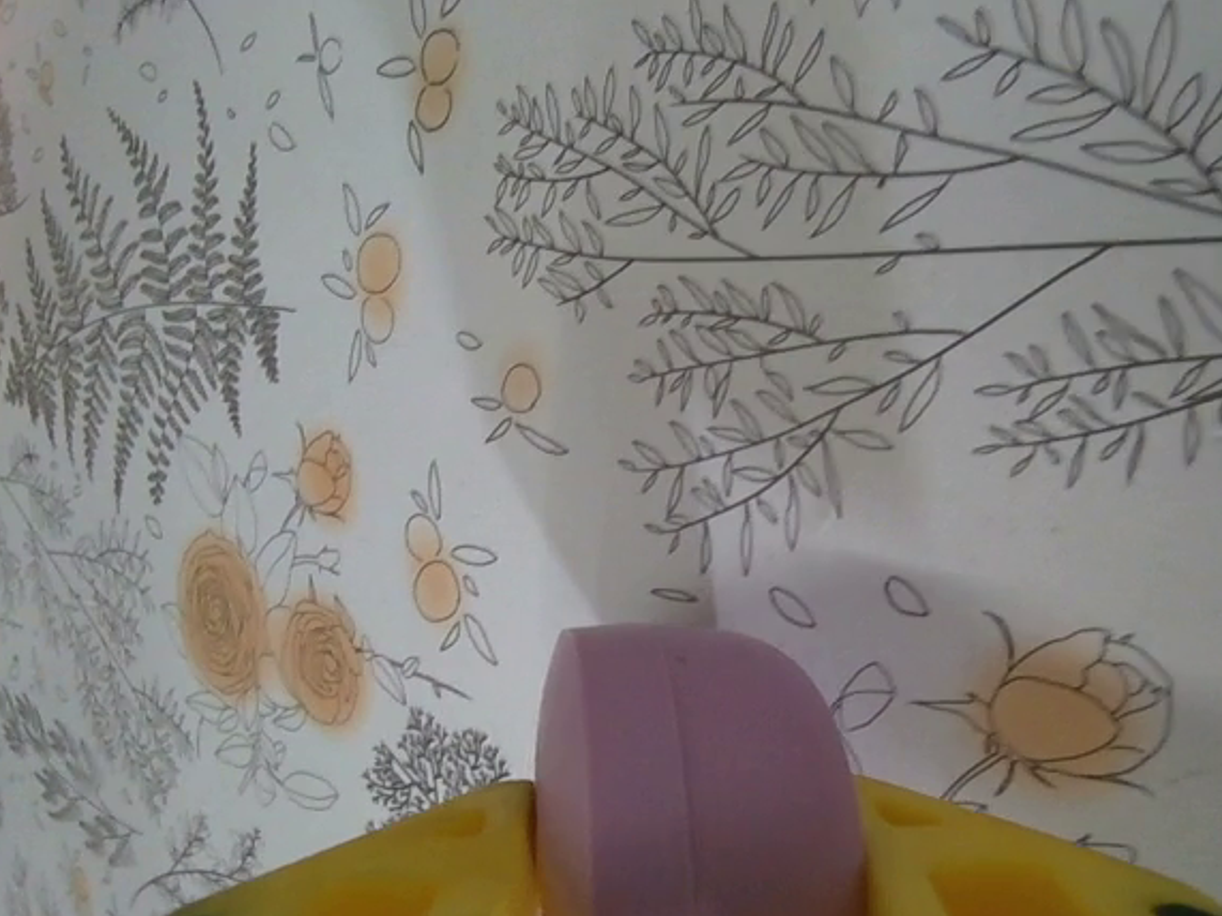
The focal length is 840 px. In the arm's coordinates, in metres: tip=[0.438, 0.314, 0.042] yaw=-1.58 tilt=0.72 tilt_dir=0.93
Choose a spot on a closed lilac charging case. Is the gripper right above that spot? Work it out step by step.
Closed lilac charging case: at (698, 805)
Going straight down, the gripper lands at: (682, 822)
Gap right in the image ≈ 0.012 m
Gap up in the image ≈ 0.009 m
Image right, in the arm's axes = (cos(yaw), sin(yaw)) = (cos(-1.58), sin(-1.58)) = (-0.009, -1.000)
Image up, in the arm's axes = (-sin(yaw), cos(yaw)) = (1.000, -0.009)
Move = gap right · image right + gap up · image up = 0.012 · (-0.009, -1.000) + 0.009 · (1.000, -0.009) = (0.009, -0.012) m
New position = tip + move = (0.438, 0.314) + (0.009, -0.012) = (0.447, 0.302) m
Length of the move = √(0.009² + (-0.012)²) = 0.015 m
Lined up (within 0.02 m)? 0.015 < 0.02, so yes
